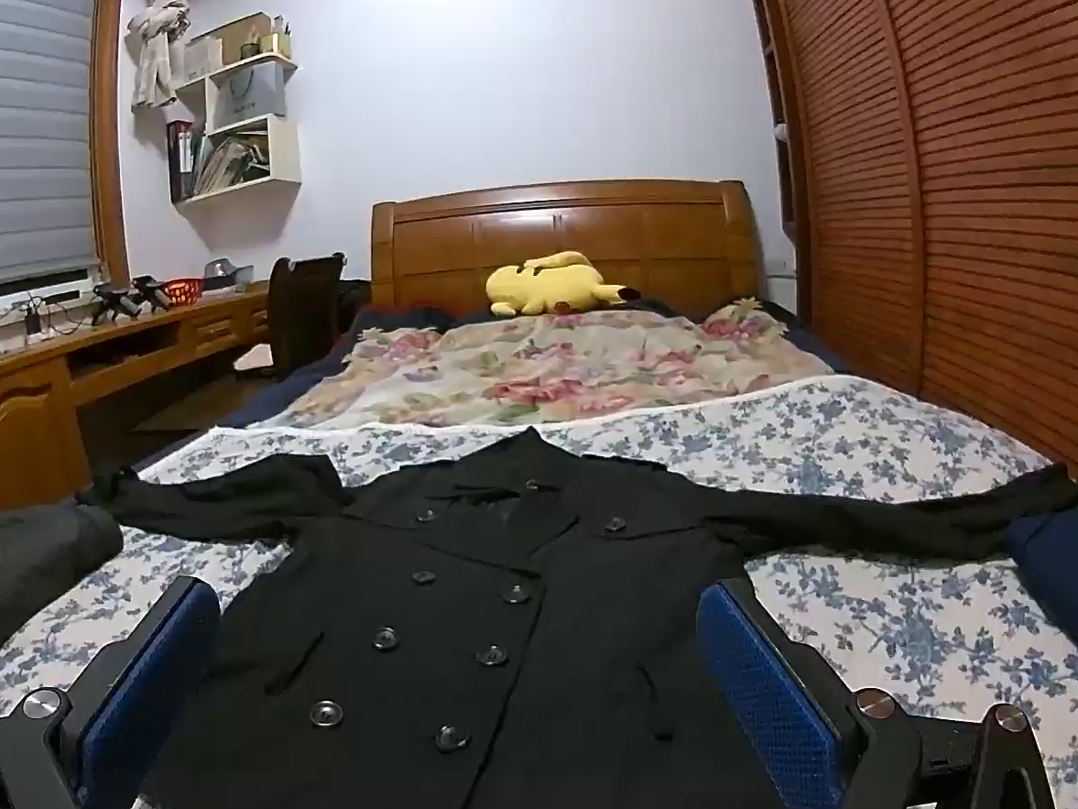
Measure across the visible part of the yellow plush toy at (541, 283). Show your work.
Actual span ≈ 40.3 cm
Edge pixels: (485, 288), (602, 278)
Span in pixels = sqrt((602 - 485)^2 + (288 - 278)^2) = 117 px
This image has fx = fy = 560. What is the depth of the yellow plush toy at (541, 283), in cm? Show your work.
Distance from the camera = focal length * actual span / span in pixels = 560 * 40.3 / 117 = 192.9 cm
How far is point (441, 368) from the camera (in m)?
1.49
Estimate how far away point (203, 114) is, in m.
2.01
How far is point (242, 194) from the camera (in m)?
2.23
